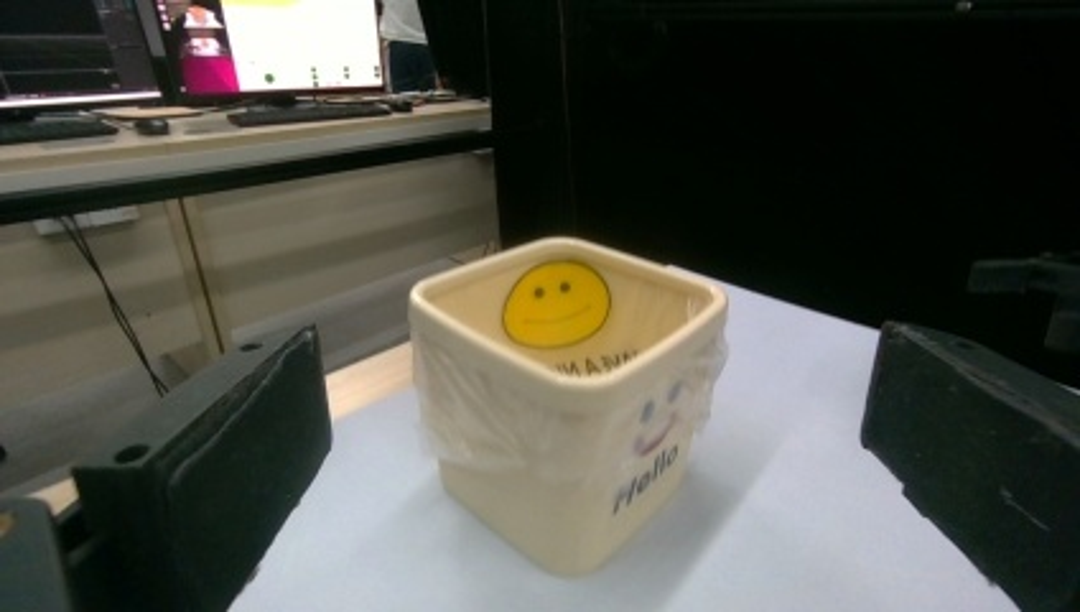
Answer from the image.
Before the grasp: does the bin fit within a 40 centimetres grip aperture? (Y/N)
Y
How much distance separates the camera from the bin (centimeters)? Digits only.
43.4
